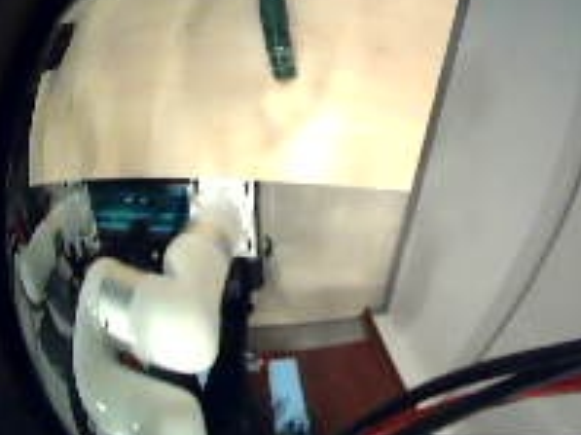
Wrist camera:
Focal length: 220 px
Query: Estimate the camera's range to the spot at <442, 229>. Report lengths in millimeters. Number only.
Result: 862
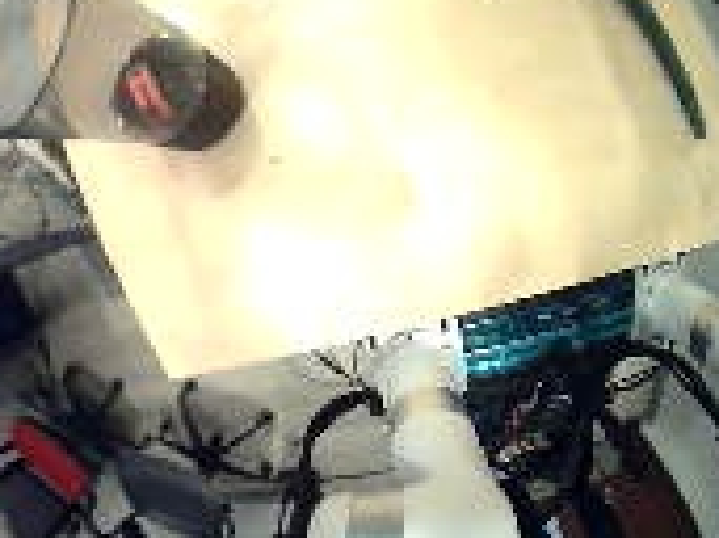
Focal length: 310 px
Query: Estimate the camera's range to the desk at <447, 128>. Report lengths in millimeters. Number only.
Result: 348
